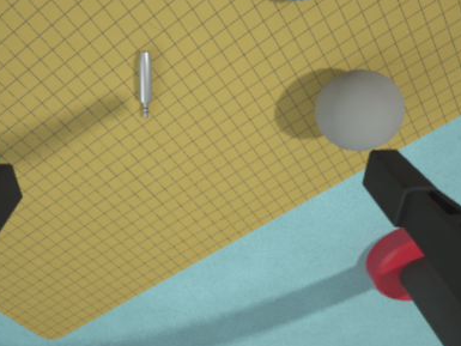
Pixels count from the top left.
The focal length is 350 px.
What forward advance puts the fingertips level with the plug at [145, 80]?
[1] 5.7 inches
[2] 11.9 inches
1
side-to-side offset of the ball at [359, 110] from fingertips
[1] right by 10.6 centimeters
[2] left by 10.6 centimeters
1
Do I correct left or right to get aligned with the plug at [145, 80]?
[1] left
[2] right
1
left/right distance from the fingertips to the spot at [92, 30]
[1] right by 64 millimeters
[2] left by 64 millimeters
2
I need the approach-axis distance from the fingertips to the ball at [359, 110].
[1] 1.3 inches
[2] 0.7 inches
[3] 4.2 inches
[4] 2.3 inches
3
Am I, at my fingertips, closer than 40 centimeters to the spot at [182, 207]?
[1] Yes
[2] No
1
